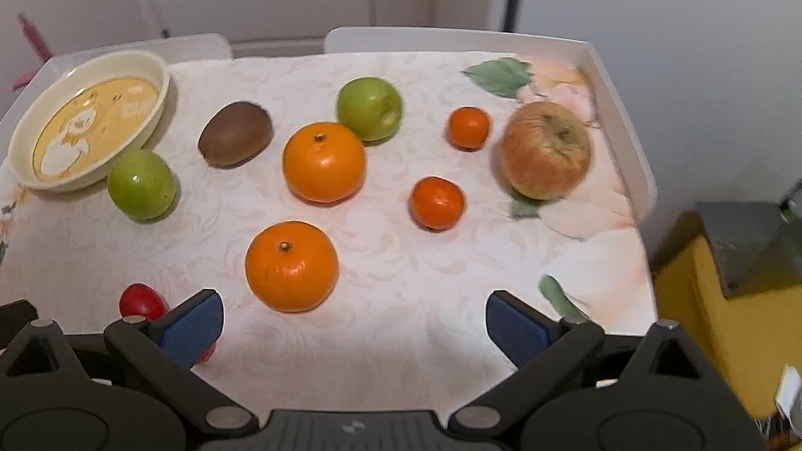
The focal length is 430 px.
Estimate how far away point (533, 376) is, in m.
0.067
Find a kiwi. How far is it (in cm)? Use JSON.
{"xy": [236, 135], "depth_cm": 32.8}
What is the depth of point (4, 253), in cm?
30.7
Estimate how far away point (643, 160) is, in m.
0.271
